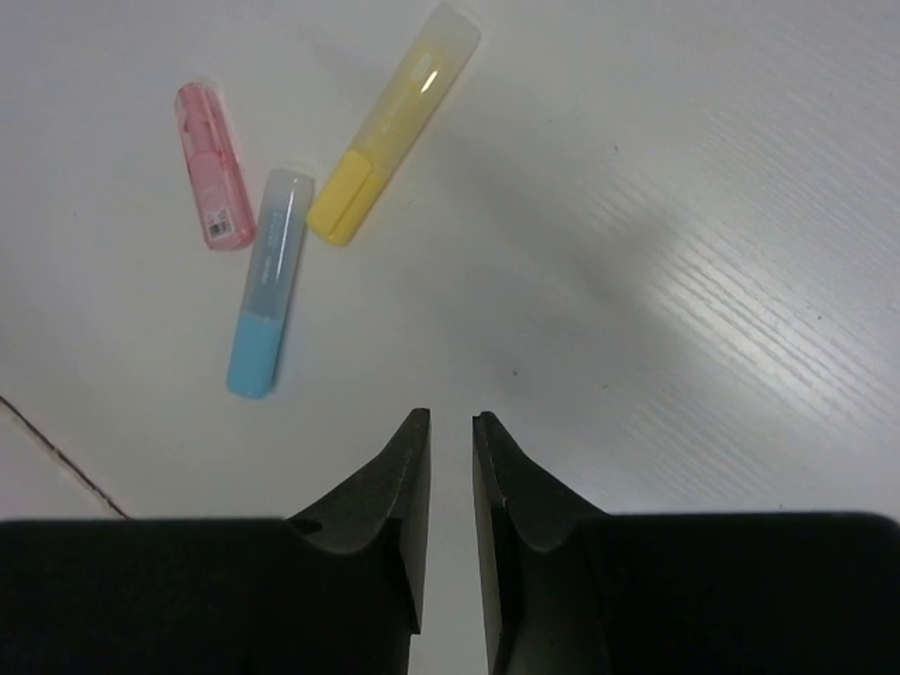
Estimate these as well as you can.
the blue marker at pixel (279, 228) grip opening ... 2 cm
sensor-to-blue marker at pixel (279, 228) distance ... 27 cm
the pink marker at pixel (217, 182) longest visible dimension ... 9 cm
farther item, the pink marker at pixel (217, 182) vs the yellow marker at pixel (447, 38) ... the pink marker
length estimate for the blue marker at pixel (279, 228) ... 12 cm
